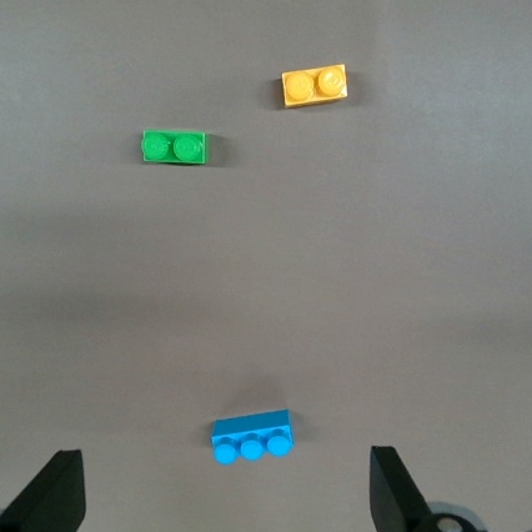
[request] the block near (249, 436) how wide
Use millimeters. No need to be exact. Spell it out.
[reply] Fifty-eight millimetres.
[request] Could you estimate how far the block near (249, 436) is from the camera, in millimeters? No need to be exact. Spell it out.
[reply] Five hundred eighty-four millimetres.
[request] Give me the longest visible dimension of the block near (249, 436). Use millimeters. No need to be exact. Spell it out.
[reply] Ninety-seven millimetres.
